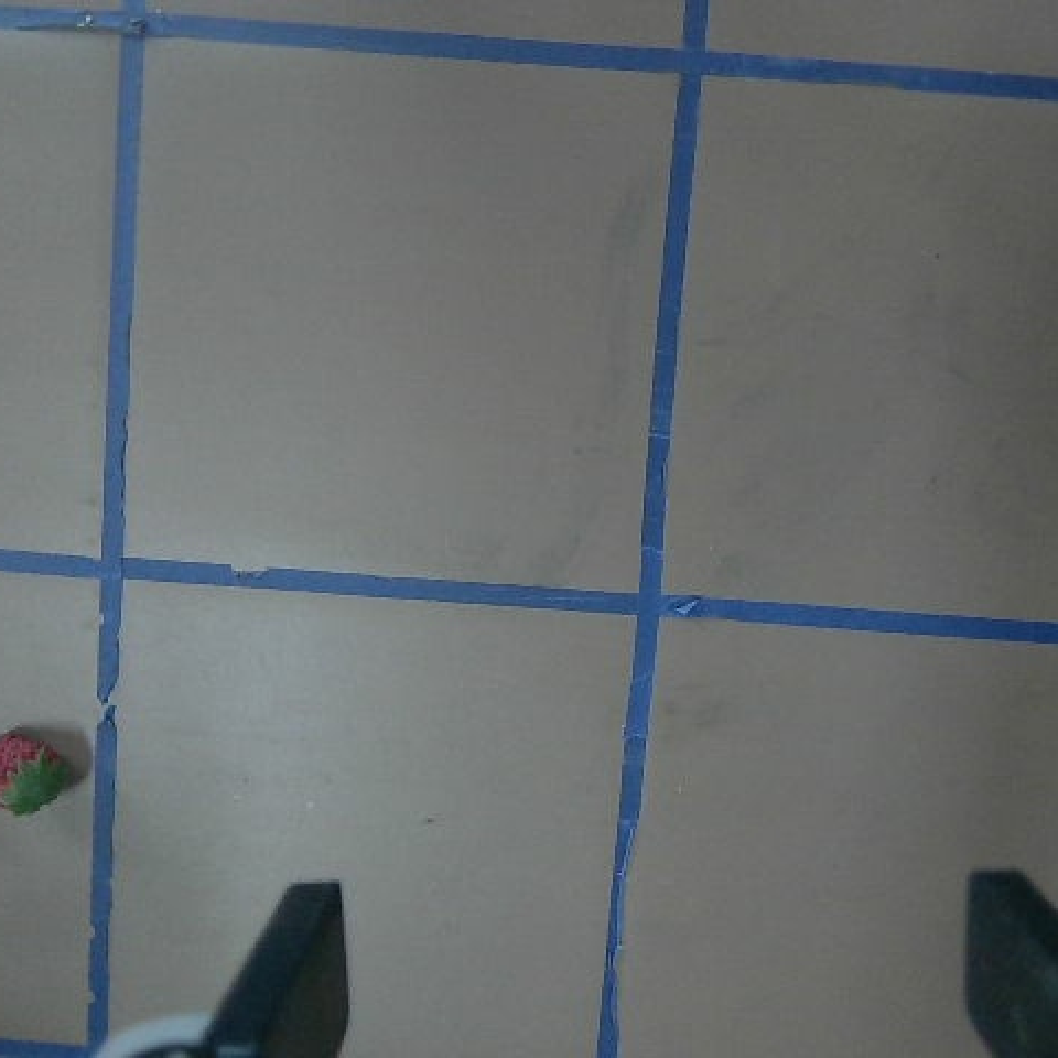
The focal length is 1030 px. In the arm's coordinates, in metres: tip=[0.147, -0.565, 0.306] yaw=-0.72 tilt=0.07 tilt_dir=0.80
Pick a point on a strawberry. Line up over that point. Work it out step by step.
Strawberry: at (23, 776)
Going straight down, the gripper lands at: (604, 635)
Error right in the picture ≈ -0.255 m
Error up in the picture ≈ -0.055 m
Picture right, in the arm's axes = (cos(yaw), sin(yaw)) = (cos(-0.72), sin(-0.72)) = (0.752, -0.659)
Picture up, in the arm's axes = (-sin(yaw), cos(yaw)) = (0.659, 0.752)
Move = error right × picture right + error up × picture up = -0.255 × (0.752, -0.659) + (-0.055) × (0.659, 0.752) = (-0.228, 0.127) m
New position = tip + move = (0.147, -0.565) + (-0.228, 0.127) = (-0.081, -0.438) m
Distance to move = √((-0.228)² + 0.127²) = 0.261 m
Already lined up (within 0.02 m)? 0.261 ≥ 0.02, so no
